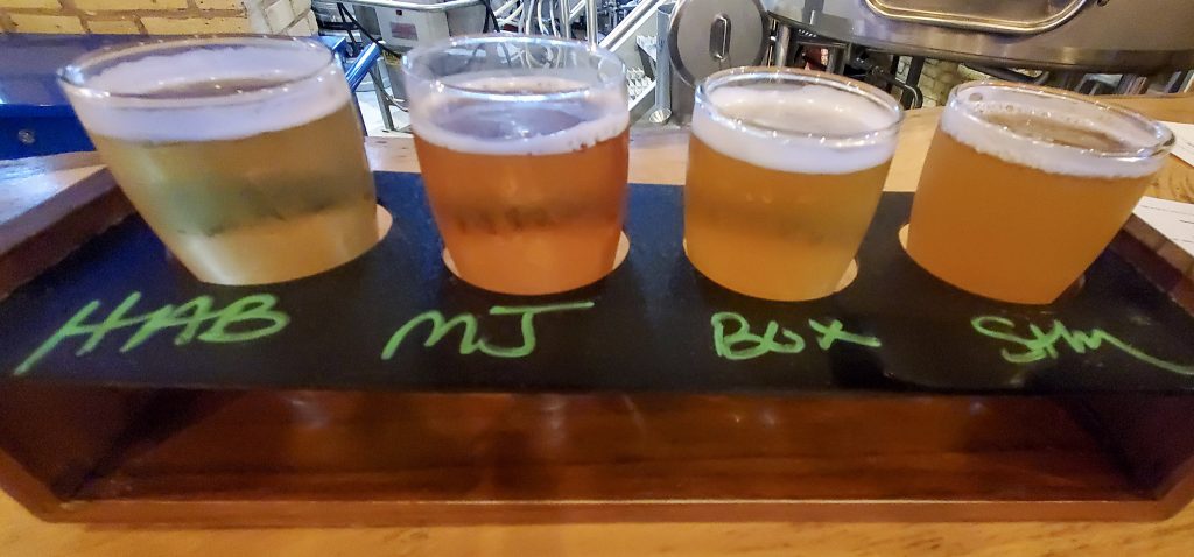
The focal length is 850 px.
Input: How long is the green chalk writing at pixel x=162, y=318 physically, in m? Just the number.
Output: 0.062
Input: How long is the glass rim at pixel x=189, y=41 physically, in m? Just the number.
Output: 0.065
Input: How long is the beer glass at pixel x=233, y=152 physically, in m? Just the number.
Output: 0.079
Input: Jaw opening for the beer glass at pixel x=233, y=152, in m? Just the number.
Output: 0.056
